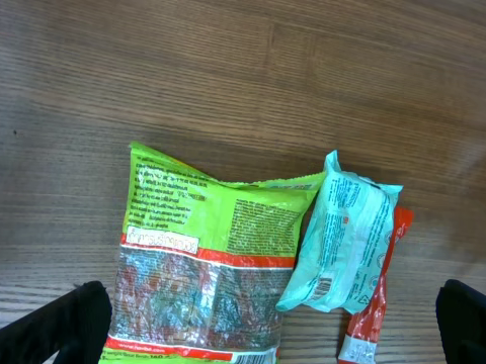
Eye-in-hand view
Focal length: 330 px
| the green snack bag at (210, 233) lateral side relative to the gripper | left |
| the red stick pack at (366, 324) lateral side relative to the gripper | right |
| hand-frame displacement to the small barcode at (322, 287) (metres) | right 0.035, down 0.106, forward 0.115 |
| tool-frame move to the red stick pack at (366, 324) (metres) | right 0.078, down 0.162, forward 0.130 |
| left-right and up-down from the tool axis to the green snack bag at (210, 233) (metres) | left 0.045, down 0.060 |
